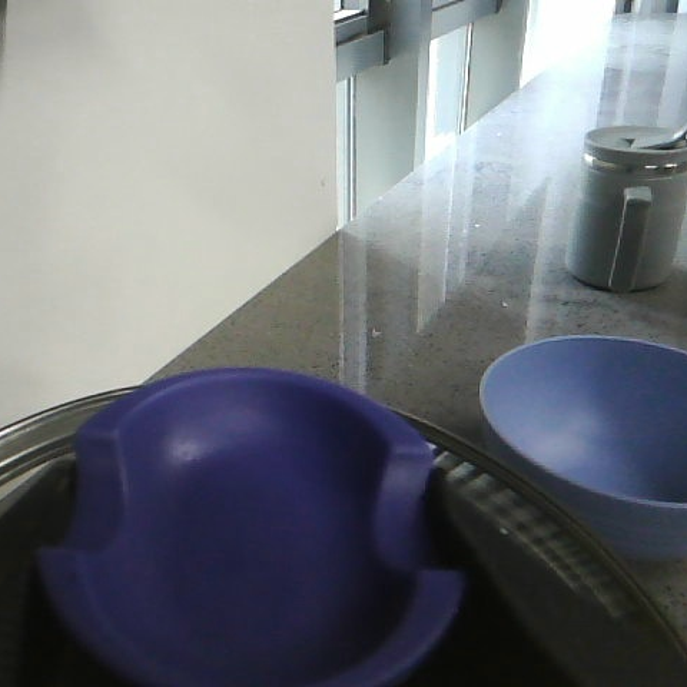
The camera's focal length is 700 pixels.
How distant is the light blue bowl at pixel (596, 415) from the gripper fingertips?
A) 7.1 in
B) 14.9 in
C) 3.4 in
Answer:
B)
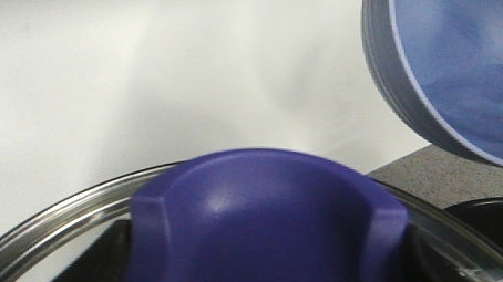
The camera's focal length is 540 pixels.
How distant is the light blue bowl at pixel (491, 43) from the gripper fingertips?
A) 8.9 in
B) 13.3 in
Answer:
A)
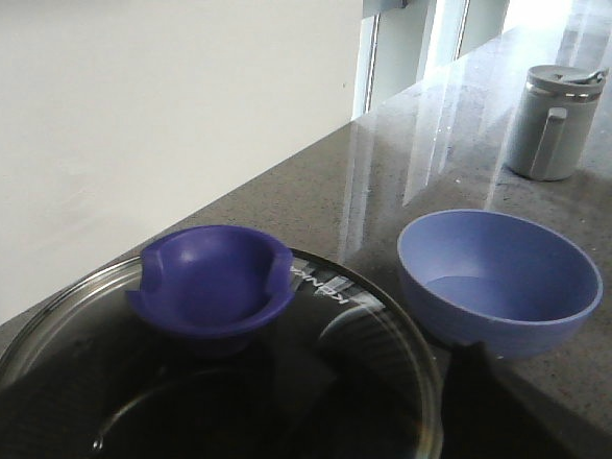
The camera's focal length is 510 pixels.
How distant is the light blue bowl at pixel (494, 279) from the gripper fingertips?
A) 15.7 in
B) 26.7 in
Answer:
A)
